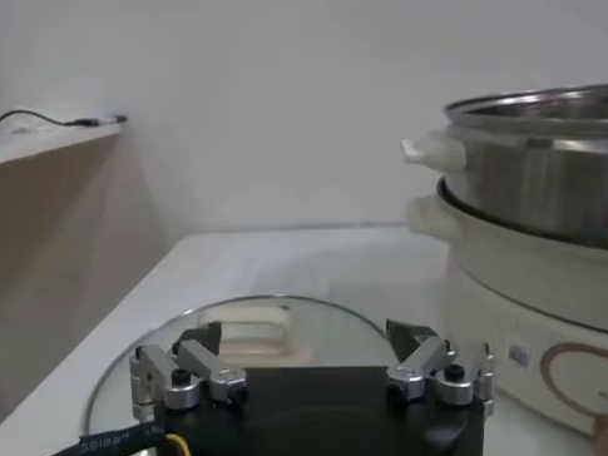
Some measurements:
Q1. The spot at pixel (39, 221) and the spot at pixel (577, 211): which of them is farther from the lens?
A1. The spot at pixel (39, 221)

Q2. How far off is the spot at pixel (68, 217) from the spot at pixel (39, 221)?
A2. 65 mm

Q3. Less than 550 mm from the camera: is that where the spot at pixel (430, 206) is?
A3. Yes

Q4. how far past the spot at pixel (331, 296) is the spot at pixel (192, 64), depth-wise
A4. 150 mm

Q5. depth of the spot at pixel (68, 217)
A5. 776 mm

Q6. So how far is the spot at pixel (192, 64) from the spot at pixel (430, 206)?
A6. 482 mm

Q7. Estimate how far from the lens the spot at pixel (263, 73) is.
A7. 660 mm

